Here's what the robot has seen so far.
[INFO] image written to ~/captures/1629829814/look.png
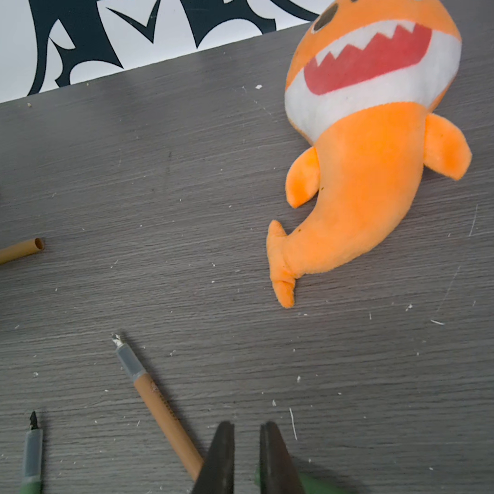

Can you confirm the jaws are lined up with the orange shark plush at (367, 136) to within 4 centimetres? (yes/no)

No.

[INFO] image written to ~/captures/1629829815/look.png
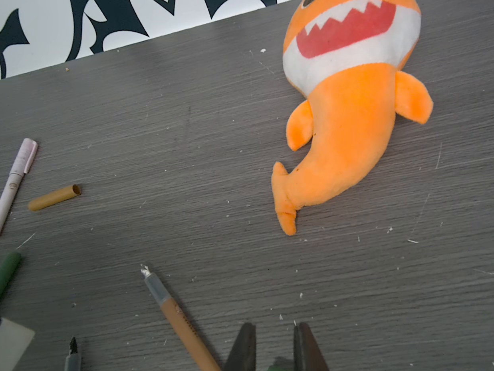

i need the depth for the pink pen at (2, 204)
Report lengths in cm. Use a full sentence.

From the viewpoint of this photo, the pink pen at (2, 204) is 32.3 centimetres away.

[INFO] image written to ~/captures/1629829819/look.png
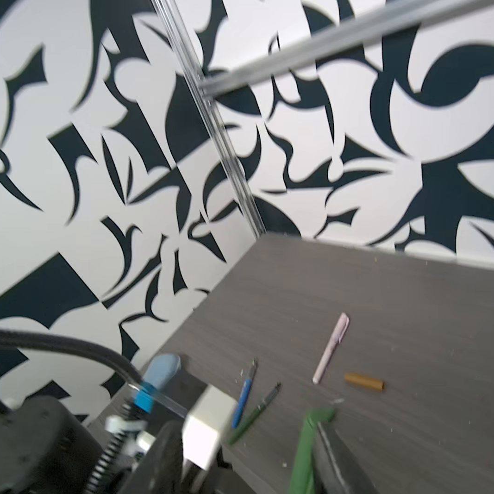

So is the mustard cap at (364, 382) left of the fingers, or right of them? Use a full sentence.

To bring the tool in line with the mustard cap at (364, 382), nudge it right.

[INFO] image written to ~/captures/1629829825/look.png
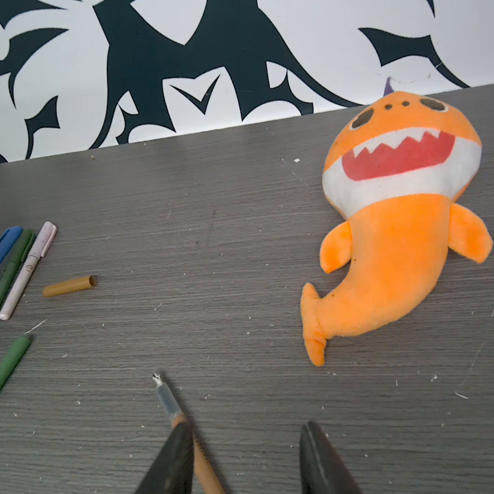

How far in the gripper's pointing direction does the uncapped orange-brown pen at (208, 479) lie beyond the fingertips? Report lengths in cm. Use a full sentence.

To be level with the uncapped orange-brown pen at (208, 479), the gripper must still advance 6.3 centimetres.

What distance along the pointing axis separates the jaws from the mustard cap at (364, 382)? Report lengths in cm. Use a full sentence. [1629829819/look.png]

Only counting the approach direction, the mustard cap at (364, 382) is forward of the fingertip plane by 28.4 centimetres.

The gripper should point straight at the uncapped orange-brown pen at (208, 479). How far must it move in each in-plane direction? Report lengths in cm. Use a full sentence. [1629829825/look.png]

The in-plane displacement between the gripper axis and the uncapped orange-brown pen at (208, 479) amounts to 2.4 centimetres left and 13.0 centimetres down.

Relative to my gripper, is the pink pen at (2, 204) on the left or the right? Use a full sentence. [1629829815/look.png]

Aligning the TCP with the pink pen at (2, 204) requires a shift to the left.

